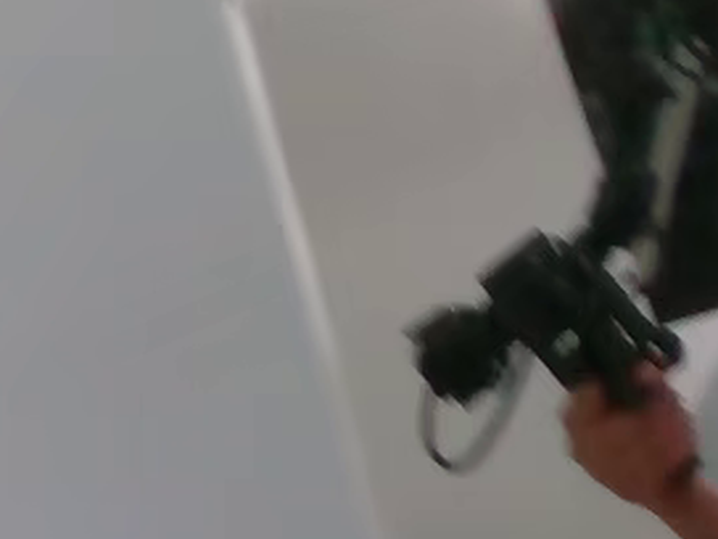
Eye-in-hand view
Comparing how far the point at [542, 51] and the point at [286, 500] are from the camera, the farther is the point at [542, 51].
Along the camera's viewing axis, the point at [553, 474] is 1.41 meters out.
The point at [450, 30] has a depth from the camera of 1.58 meters.
Straight-line distance, the point at [542, 51] to the point at [286, 500]: 0.89 meters.
